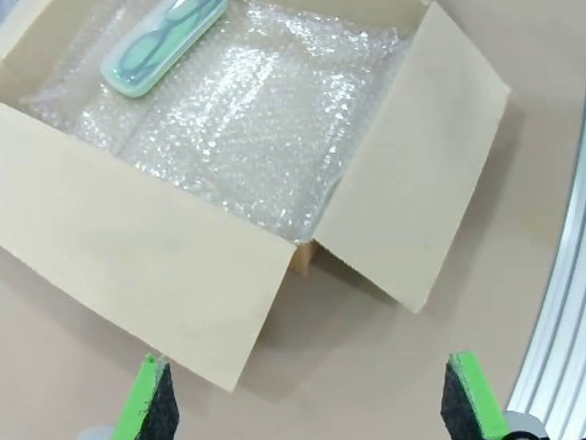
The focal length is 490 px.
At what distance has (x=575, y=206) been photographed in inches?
22.83

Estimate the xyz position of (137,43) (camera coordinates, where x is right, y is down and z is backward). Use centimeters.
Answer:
(-16.3, -18.7, -47.0)

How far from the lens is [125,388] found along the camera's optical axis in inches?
15.73

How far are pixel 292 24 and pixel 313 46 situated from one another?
3.6cm

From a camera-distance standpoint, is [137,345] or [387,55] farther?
[387,55]

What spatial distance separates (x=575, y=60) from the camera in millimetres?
486

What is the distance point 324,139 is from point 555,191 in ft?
0.79

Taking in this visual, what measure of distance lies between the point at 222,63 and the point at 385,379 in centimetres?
34.8

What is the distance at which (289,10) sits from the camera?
19.20 inches

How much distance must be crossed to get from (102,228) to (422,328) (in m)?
0.28

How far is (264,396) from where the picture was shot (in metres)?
0.39

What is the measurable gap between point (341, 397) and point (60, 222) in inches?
11.07

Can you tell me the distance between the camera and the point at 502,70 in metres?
0.48

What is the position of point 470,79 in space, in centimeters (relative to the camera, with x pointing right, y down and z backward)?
(15.8, -12.6, -40.2)

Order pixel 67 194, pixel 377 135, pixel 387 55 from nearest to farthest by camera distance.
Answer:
pixel 377 135 → pixel 67 194 → pixel 387 55

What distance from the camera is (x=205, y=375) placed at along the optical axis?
1.183ft

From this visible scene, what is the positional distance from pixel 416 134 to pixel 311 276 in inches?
6.01

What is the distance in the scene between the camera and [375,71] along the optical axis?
17.95 inches

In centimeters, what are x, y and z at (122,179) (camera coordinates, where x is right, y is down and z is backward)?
(-13.0, -3.1, -35.5)

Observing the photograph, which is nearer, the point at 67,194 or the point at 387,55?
the point at 67,194

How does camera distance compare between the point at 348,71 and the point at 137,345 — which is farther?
the point at 348,71

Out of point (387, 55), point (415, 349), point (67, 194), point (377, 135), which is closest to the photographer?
point (377, 135)

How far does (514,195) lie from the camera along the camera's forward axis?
43.8 centimetres
